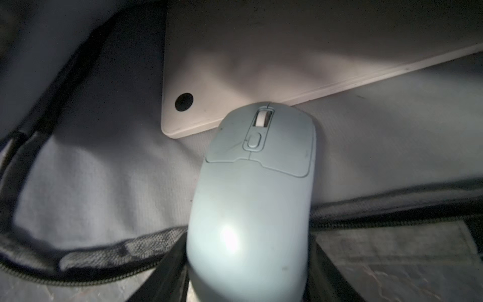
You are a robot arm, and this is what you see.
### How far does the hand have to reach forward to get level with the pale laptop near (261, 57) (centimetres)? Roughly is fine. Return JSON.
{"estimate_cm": 8}

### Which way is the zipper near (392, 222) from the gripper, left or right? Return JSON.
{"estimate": "right"}

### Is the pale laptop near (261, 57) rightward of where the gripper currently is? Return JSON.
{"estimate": true}

